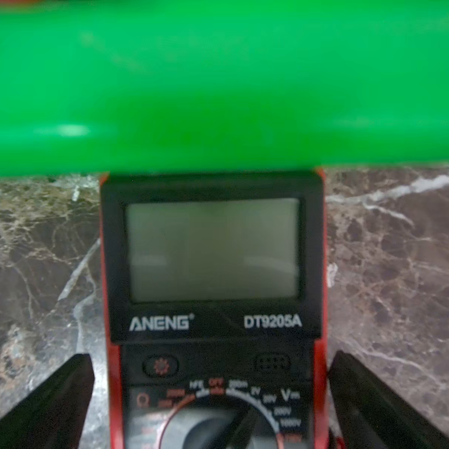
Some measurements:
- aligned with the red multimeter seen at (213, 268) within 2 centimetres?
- Nope.
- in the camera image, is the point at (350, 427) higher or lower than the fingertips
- Lower.
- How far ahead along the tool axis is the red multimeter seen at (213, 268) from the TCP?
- About 1.5 centimetres.
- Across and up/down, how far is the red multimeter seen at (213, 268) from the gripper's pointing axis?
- 0.1 centimetres to the right / 3.2 centimetres up.
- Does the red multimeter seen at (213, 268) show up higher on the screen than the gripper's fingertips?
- Yep.
